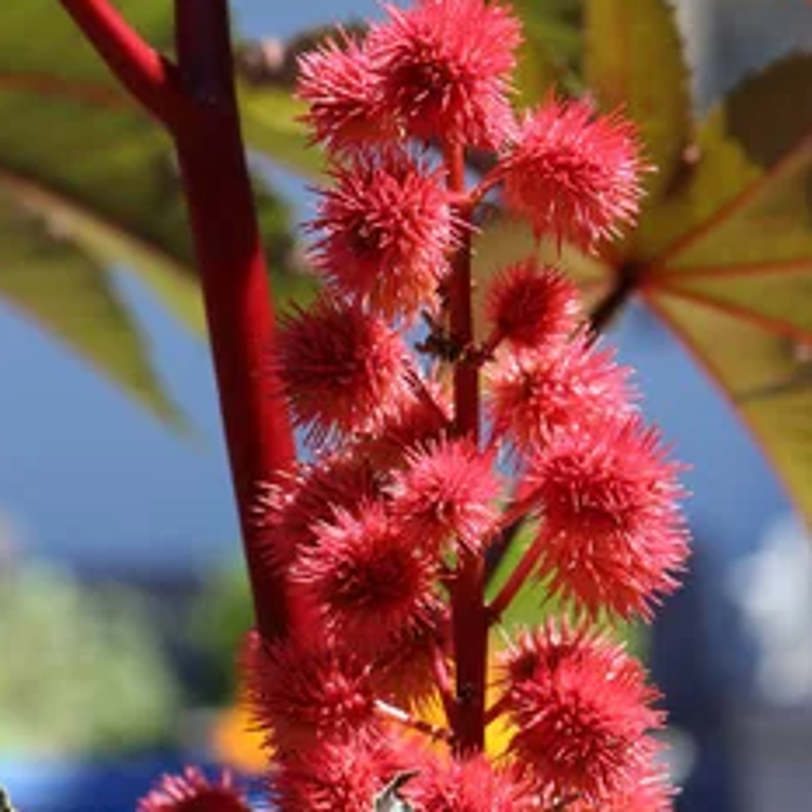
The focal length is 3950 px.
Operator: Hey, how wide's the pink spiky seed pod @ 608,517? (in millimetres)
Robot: 25 mm
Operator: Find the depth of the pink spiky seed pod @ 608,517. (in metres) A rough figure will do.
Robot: 0.51 m
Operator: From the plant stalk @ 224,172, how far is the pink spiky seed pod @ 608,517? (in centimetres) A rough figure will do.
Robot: 7 cm
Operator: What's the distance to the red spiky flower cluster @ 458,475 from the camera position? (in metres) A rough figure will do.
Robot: 0.50 m
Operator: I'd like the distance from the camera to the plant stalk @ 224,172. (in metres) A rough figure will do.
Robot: 0.53 m
